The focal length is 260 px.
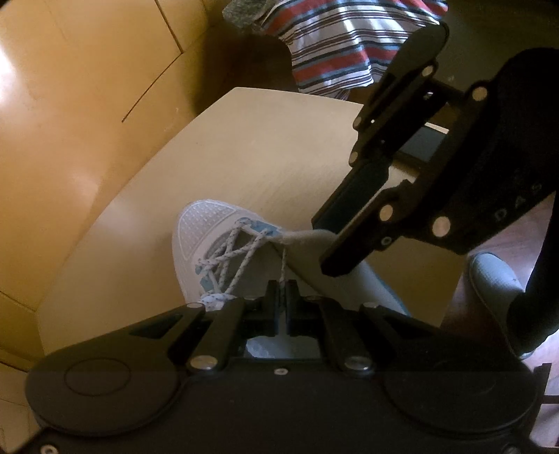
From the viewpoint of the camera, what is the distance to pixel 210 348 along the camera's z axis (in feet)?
0.215

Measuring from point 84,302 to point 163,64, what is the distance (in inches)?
26.02

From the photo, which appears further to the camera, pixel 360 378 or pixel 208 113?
pixel 208 113

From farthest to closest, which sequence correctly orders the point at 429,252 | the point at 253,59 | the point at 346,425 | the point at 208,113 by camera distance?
the point at 253,59 > the point at 208,113 > the point at 429,252 > the point at 346,425

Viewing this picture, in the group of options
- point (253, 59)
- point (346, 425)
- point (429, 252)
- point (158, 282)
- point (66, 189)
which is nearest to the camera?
point (346, 425)

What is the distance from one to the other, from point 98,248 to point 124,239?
61 mm

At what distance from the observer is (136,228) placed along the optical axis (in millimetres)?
344

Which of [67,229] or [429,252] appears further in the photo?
[67,229]

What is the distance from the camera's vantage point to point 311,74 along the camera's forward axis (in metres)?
0.542

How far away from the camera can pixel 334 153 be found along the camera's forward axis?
32.7 cm

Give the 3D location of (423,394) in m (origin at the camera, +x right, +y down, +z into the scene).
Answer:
(0.032, 0.037, 0.044)

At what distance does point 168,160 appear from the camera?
0.415 metres

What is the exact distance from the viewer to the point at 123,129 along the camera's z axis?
487 mm

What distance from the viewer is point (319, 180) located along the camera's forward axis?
1.011 ft

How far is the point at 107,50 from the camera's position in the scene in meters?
0.387

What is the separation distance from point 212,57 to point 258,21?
0.786ft

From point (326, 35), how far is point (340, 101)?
21.3cm

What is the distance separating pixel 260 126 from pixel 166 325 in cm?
37.9

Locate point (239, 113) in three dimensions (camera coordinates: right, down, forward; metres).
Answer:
(-0.075, -0.210, 0.442)

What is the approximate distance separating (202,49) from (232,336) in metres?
1.056

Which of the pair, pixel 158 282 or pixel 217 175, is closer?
pixel 158 282

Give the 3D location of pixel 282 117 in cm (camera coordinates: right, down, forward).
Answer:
(0.2, -18.1, 40.2)

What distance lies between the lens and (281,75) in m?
0.980
